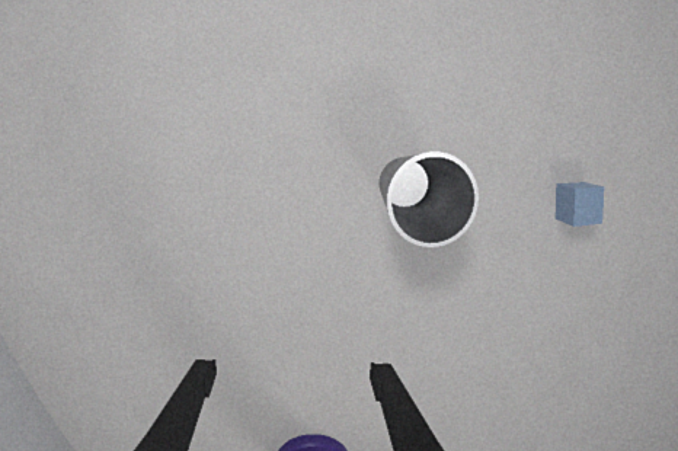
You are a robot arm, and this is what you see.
Given the gripper's current pointing direction, how far ahead of the fingertips is the cup? Give it in inches.
Answer:
10.1
In image terms, is the cup left of the end effector? (yes/no)
Answer:
no
How far must I push the gripper forward so the fingertips line up with the cube? Give it in inches.
Answer:
9.2
How should I move, left or right, to get my gripper in line with the cube?
Answer:
right
how far forward must the claw go to be level with the spot at pixel (539, 21)
Give it in inches.
Answer:
10.6
What forward distance along the approach axis separates the fingertips from the spot at pixel (384, 313)? Give it in inches.
Answer:
10.9
Estimate the straight-line distance from the gripper tips to the spot at pixel (540, 329). Give it in inches.
Answer:
16.2
